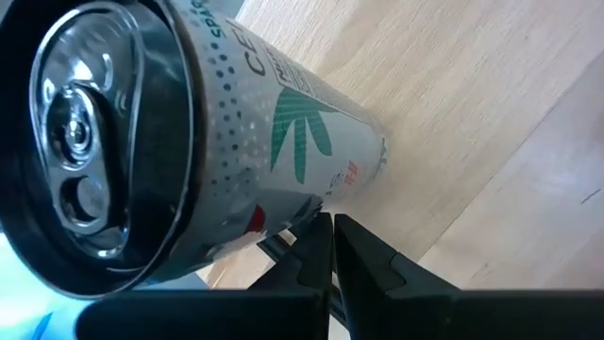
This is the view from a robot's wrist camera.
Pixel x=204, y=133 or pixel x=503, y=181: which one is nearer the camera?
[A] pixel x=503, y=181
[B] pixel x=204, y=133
B
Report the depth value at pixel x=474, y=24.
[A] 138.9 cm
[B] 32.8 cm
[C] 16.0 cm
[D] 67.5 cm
C
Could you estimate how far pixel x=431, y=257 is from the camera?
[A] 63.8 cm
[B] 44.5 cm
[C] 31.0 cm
C
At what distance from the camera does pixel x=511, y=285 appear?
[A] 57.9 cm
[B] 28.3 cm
B
